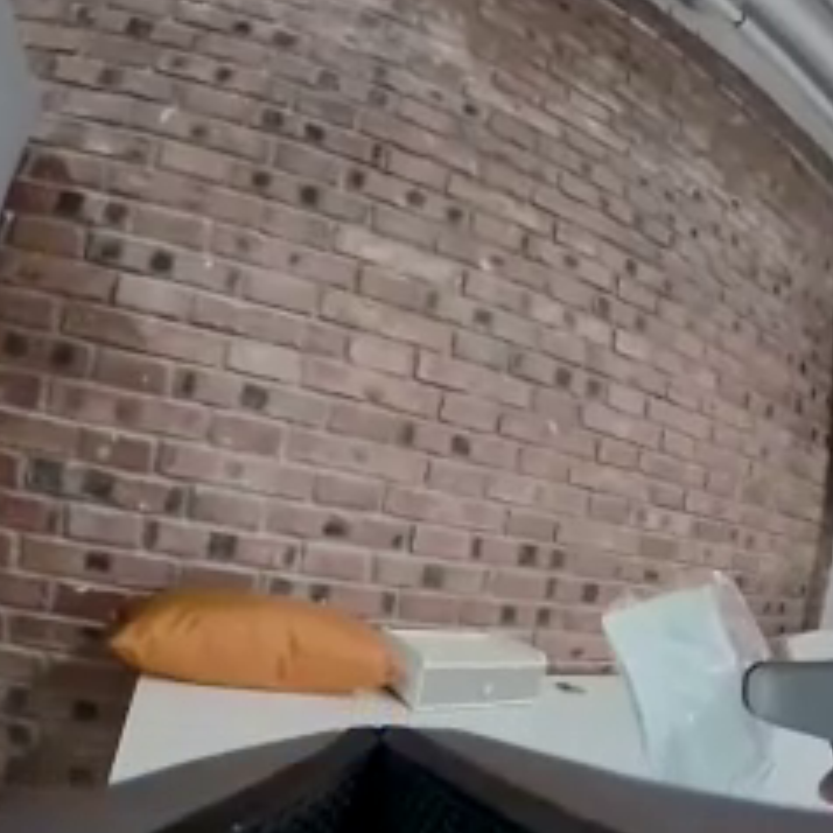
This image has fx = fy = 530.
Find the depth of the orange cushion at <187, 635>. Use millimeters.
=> 617 millimeters.
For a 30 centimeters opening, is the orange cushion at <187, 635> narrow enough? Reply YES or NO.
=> YES.
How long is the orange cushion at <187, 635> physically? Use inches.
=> 13.9 inches.
